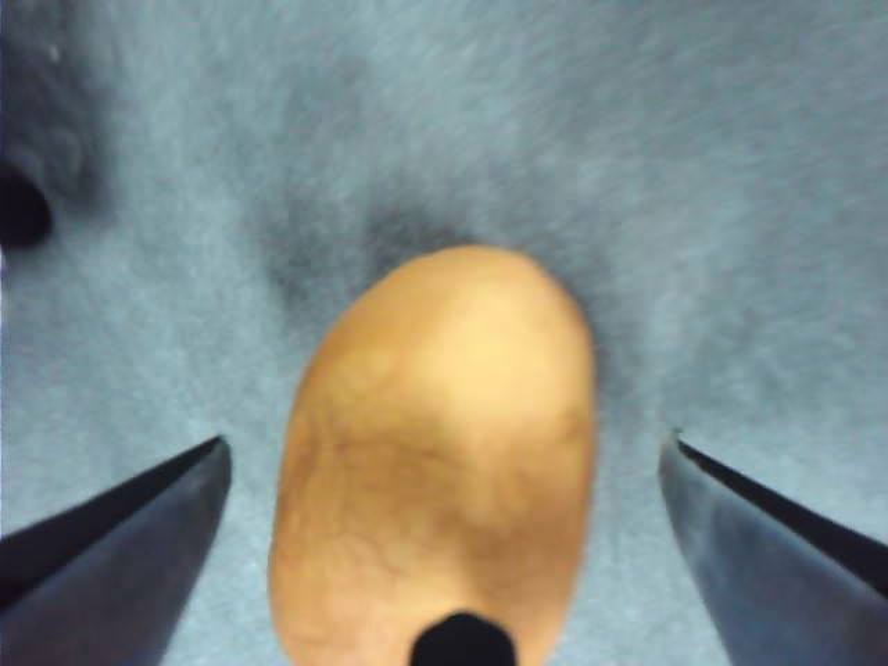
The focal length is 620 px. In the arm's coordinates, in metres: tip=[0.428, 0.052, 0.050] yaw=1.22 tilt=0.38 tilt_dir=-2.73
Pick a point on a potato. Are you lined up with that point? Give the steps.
Potato: pixel (437, 446)
Spot straight below the gripper: (460, 481)
Error right in the image ≈ 0.003 m
Error up in the image ≈ 0.015 m
Image right, in the arm's axes = (cos(yaw), sin(yaw)) = (cos(1.22), sin(1.22)) = (0.344, 0.939)
Image up, in the arm's axes = (-sin(yaw), cos(yaw)) = (-0.939, 0.344)
Move = error right * image right + error up * image up = 0.003 * (0.344, 0.939) + 0.015 * (-0.939, 0.344) = (-0.013, 0.008) m
Goal = tip + move = (0.428, 0.052) + (-0.013, 0.008) = (0.415, 0.060) m
Distance to move = sqrt((-0.013)^2 + 0.008^2) = 0.015 m
Lined up (within 0.02 m)? 0.015 < 0.02, so yes
